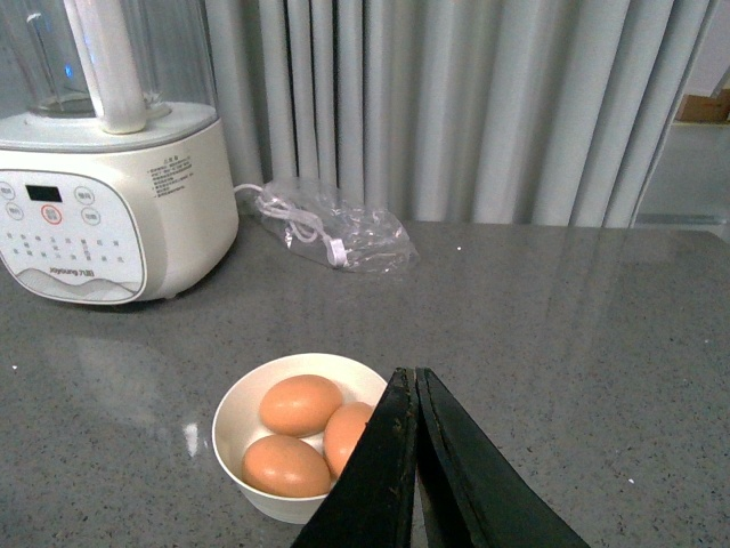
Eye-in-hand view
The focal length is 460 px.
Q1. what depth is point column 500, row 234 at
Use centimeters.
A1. 65.7 centimeters.

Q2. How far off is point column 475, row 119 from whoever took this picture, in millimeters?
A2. 637 millimeters.

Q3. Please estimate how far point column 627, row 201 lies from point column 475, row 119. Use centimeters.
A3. 25.7 centimeters.

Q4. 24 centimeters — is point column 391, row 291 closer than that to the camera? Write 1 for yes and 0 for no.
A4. 0

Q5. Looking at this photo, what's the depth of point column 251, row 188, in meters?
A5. 0.680 meters.

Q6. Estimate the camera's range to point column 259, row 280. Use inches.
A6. 21.1 inches.

